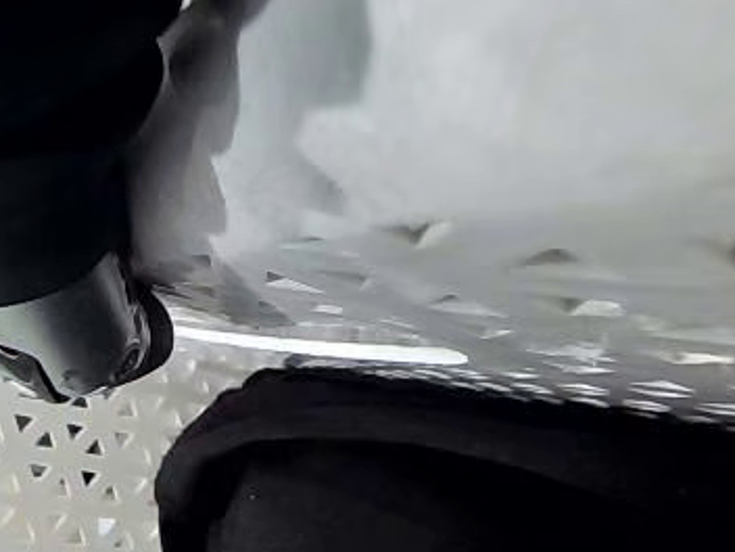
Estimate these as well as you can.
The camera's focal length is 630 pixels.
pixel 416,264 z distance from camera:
8.0 centimeters
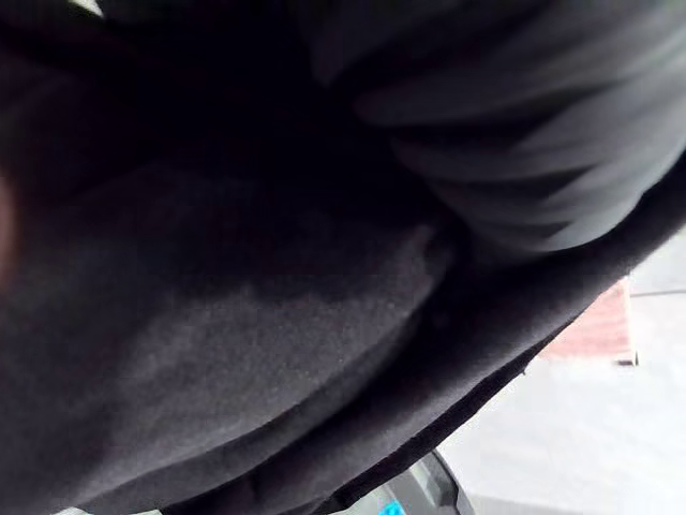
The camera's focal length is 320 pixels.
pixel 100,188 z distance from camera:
6.8 centimeters
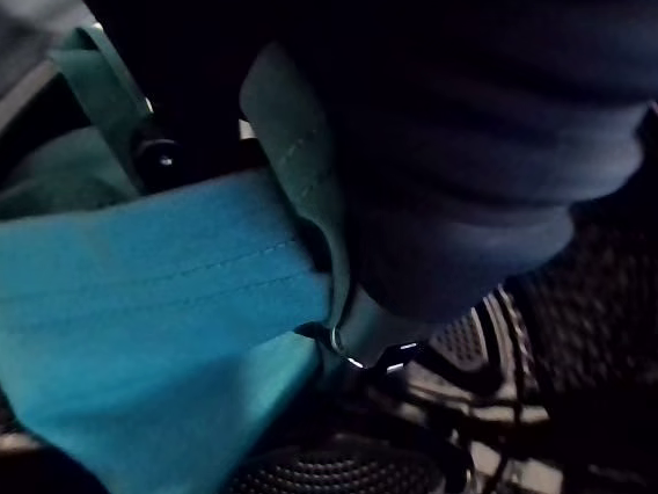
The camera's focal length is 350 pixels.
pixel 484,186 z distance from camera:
8.4 centimeters
